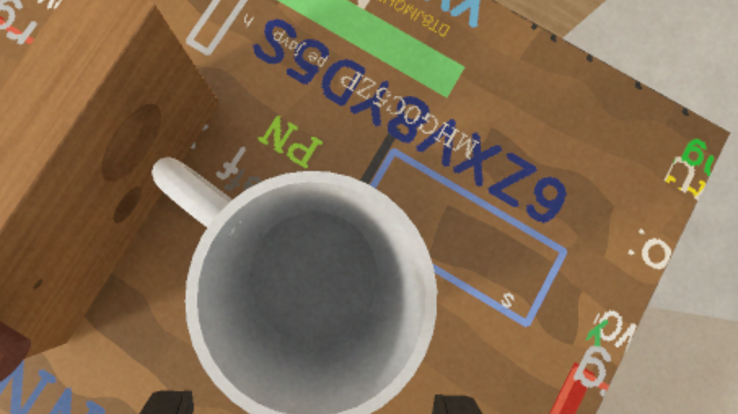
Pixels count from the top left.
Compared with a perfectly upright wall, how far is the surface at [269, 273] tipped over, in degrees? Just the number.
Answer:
90
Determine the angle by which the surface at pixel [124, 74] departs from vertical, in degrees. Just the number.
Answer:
0
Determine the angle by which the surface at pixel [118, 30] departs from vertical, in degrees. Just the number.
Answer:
90
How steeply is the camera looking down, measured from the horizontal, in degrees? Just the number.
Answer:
82
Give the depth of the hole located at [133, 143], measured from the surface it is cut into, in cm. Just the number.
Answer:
0.6
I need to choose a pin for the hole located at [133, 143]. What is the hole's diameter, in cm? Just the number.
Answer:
3.3
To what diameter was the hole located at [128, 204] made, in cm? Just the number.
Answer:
1.8
